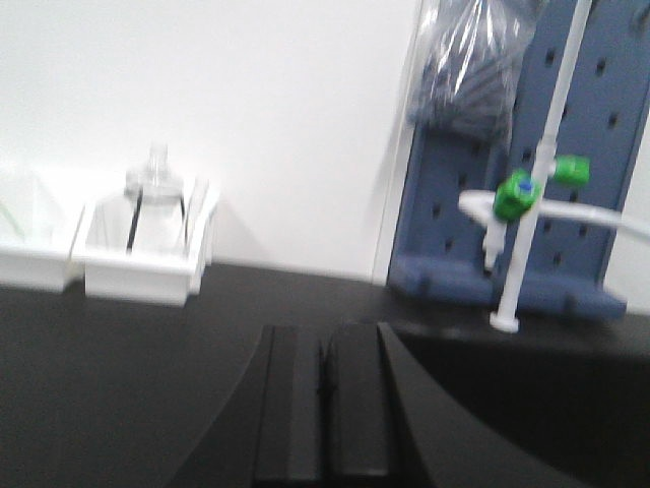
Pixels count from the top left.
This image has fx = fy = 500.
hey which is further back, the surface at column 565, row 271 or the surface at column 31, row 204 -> the surface at column 565, row 271
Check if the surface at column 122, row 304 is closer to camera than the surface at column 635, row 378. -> yes
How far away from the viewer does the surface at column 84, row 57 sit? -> 79.7 cm
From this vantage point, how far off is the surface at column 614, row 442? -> 76.1 cm
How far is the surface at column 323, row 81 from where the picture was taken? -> 84.9 cm
